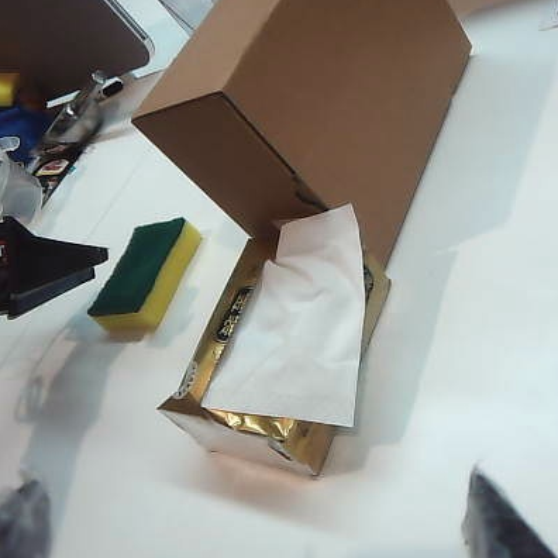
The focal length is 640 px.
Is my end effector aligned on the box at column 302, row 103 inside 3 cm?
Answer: no
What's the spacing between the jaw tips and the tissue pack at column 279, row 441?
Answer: Something like 25.1 cm.
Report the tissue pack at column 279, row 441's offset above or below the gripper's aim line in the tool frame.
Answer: You'd move 18.7 cm down.
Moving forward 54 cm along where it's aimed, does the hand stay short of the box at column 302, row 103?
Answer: no
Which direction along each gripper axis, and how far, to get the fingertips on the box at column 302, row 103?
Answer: It's 0.8 cm left, 5.2 cm down and 30.2 cm forward.
